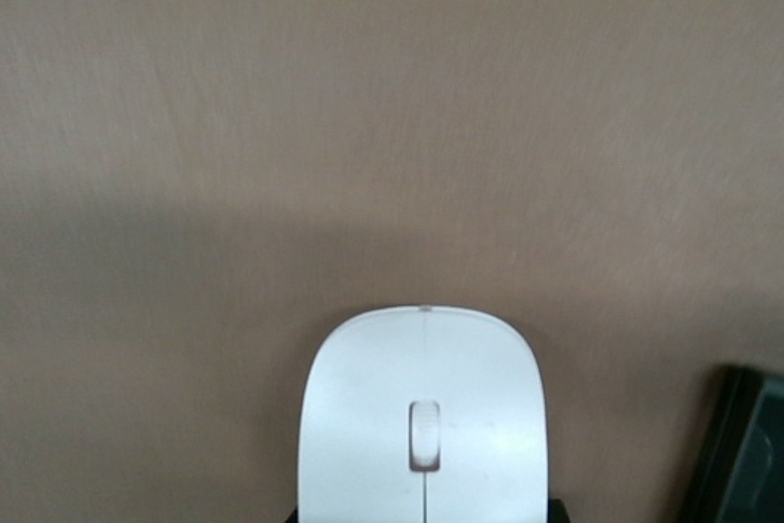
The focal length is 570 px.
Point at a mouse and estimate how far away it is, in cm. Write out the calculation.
Position in the image: (424, 436)
Endpoints: (298, 497), (547, 497)
Size in pixels = 547 − 298 = 249 px
Physical size ≈ 5.6 cm
Distance = focal length × physical size / size in pixels = 570 × 5.6 / 249 = 12.8 cm
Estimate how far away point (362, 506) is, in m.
0.13
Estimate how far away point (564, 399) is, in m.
0.15
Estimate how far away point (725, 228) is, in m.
0.14
